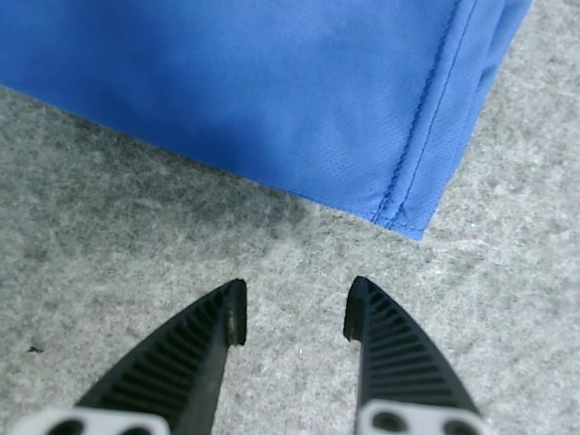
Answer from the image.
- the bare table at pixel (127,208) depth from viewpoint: 0.154 m
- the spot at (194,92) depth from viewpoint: 0.146 m
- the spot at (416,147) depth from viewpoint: 0.145 m
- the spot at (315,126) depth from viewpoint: 0.146 m
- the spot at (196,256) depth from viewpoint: 0.155 m
